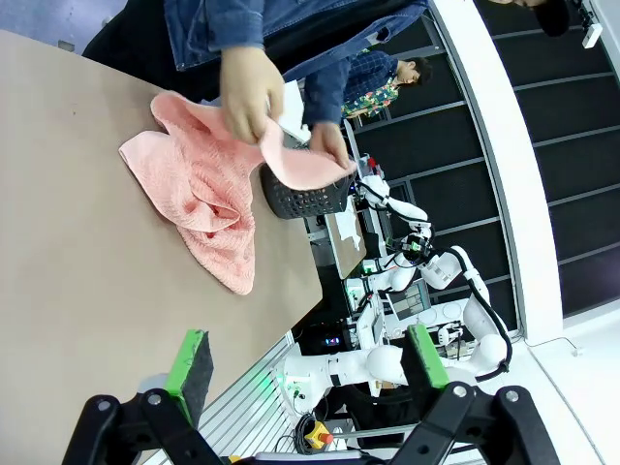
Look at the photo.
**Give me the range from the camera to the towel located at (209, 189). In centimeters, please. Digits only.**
64.7

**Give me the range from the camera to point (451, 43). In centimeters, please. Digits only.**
360.5

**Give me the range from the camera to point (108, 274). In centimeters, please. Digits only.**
41.6

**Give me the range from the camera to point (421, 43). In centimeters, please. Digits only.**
382.0

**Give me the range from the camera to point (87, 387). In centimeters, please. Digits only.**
33.4

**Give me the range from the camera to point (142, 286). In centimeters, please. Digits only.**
47.6

